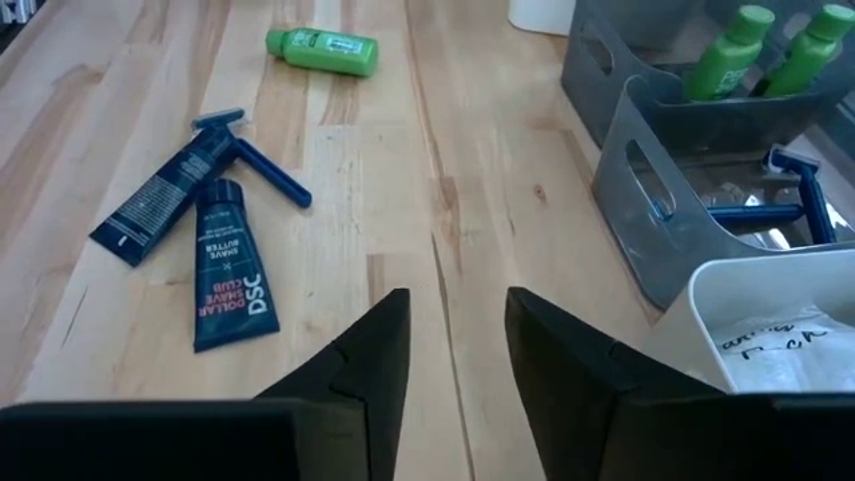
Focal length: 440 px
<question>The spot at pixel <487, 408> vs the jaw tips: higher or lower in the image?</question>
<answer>In the image, the spot at pixel <487, 408> appears lower than the jaw tips.</answer>
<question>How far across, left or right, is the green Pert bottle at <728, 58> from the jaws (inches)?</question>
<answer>Looks like 8.0 in right.</answer>
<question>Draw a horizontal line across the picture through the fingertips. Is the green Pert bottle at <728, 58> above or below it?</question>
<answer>In the picture, the green Pert bottle at <728, 58> is above the fingertips.</answer>
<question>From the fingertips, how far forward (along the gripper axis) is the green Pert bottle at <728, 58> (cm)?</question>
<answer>About 23.3 cm, forward only.</answer>
